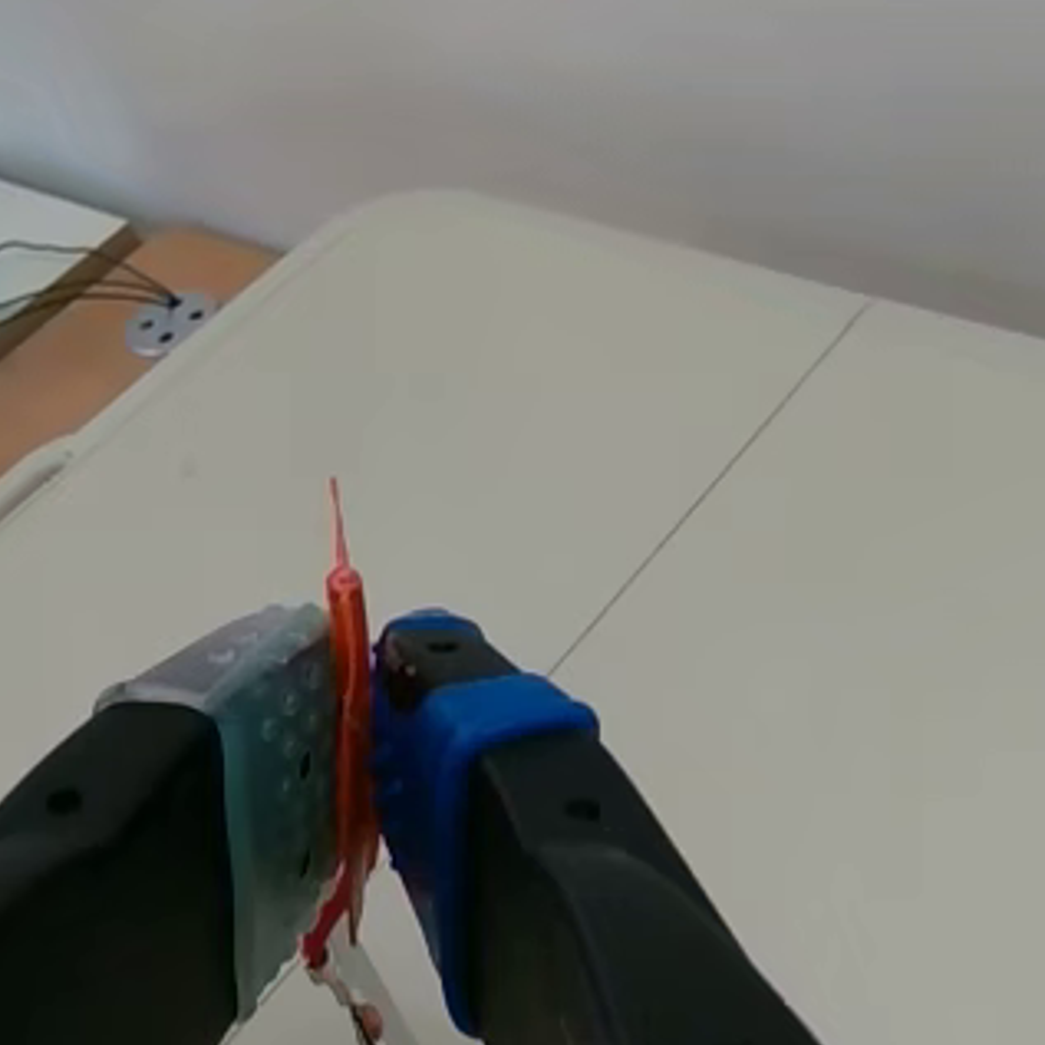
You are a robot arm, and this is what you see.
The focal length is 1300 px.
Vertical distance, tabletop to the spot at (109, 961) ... 10 inches.
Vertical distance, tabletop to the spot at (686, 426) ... 0 inches.
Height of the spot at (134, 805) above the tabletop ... 11 inches.
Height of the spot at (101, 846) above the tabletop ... 11 inches.
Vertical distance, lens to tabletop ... 13 inches.
